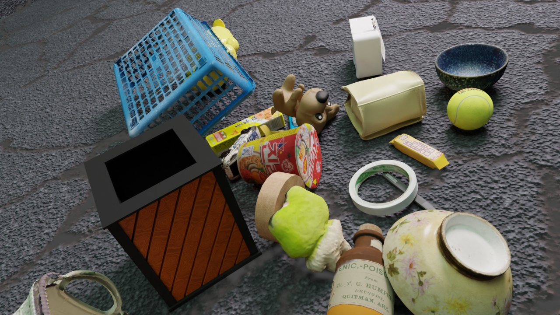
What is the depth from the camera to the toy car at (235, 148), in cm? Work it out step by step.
Opposite edges: (255, 125), (227, 178)
True span parallel to the image plane: about 10.2 cm
Span in the image = sqrt((255 - 227)^2 + (178 - 125)^2) = 60 px
Focal length: about 400 px
Distance = focal length * true span / span in the image = 400 * 10.2 / 60 = 68.0 cm
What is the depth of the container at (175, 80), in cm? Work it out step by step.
Opposite edges: (127, 132), (224, 46)
True span parallel to the image plane: about 26.7 cm
Span in the image = sqrt((224 - 127)^2 + (132 - 46)^2) = 130 px
Distance = focal length * true span / span in the image = 400 * 26.7 / 130 = 82.2 cm
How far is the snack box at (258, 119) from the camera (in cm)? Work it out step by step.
Opposite edges: (211, 147), (282, 114)
True span parallel to the image plane: about 14.7 cm
Span in the image = sqrt((282 - 211)^2 + (147 - 114)^2) = 78 px
Distance = focal length * true span / span in the image = 400 * 14.7 / 78 = 75.4 cm
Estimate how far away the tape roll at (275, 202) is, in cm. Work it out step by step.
Opposite edges: (293, 174), (260, 236)
True span parallel to the image plane: about 9.6 cm
Span in the image = sqrt((293 - 260)^2 + (236 - 174)^2) = 70 px
Distance = focal length * true span / span in the image = 400 * 9.6 / 70 = 54.9 cm
